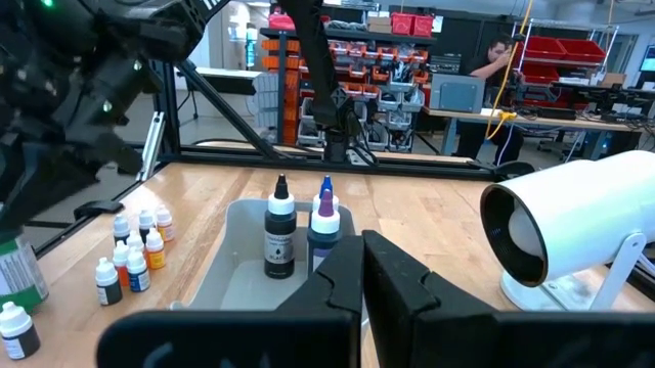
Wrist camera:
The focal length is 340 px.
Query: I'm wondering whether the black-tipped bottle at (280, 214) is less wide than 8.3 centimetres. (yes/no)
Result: Yes
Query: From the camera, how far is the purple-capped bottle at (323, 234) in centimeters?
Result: It's about 31.5 centimetres away.
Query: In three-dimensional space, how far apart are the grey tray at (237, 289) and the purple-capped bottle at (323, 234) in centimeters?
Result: Straight line: 11.9 centimetres.
